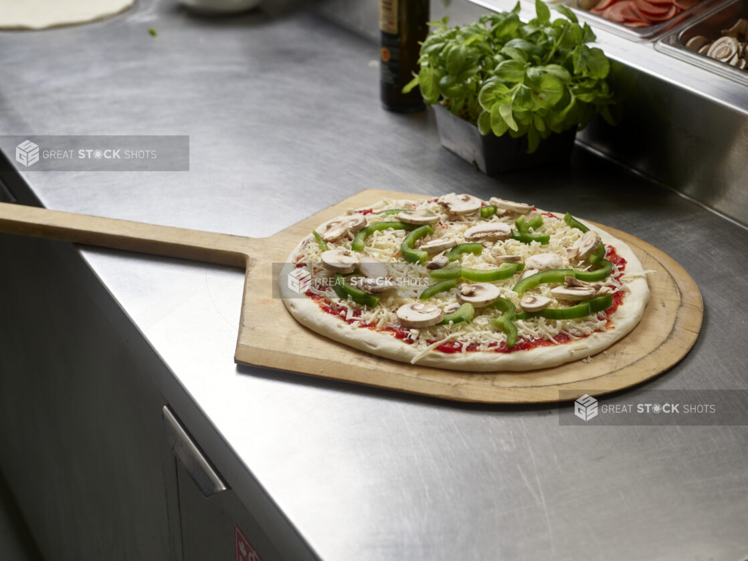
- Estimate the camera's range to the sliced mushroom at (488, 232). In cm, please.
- 111.3 cm
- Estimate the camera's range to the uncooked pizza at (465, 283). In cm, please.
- 106.0 cm
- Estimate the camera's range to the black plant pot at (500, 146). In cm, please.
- 127.4 cm
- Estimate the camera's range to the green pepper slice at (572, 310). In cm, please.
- 99.6 cm
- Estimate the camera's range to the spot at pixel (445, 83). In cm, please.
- 123.7 cm
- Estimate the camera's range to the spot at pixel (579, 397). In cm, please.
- 93.9 cm
